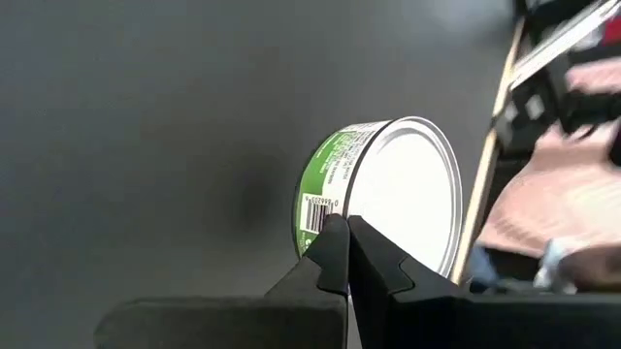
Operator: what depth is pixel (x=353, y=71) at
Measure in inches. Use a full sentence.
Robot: The camera depth at pixel (x=353, y=71) is 8.9 inches.
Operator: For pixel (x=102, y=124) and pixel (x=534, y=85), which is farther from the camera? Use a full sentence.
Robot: Comparing how far pixel (x=102, y=124) and pixel (x=534, y=85) are from the camera, the farther is pixel (x=534, y=85).
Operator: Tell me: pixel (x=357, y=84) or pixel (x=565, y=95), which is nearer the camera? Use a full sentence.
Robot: Comparing pixel (x=357, y=84) with pixel (x=565, y=95), the nearer to the camera is pixel (x=357, y=84).
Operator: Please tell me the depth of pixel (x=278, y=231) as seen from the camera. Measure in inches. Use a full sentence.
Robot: From where the picture was taken, pixel (x=278, y=231) is about 7.2 inches away.
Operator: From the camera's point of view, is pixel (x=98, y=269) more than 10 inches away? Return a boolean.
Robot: False
